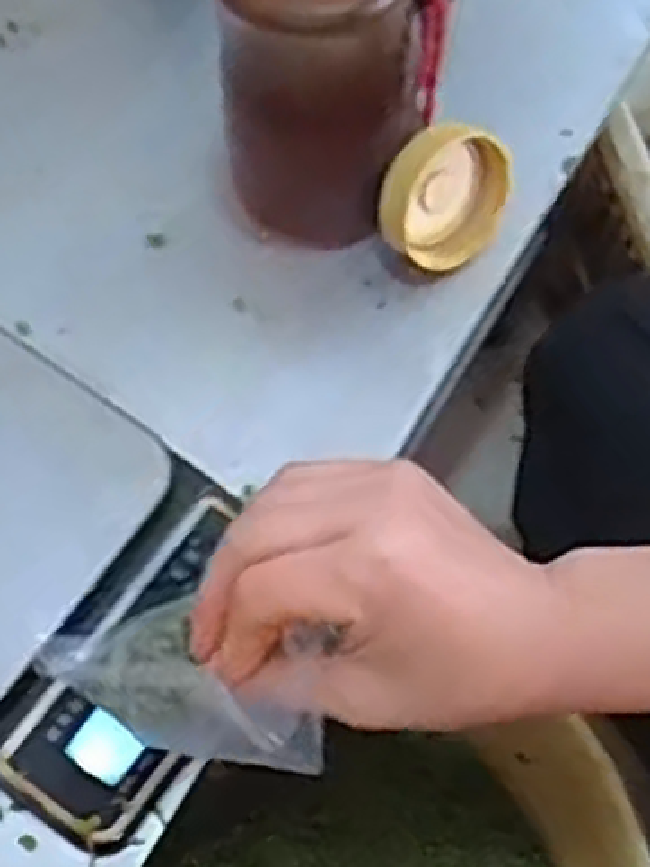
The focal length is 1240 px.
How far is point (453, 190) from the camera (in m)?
0.572
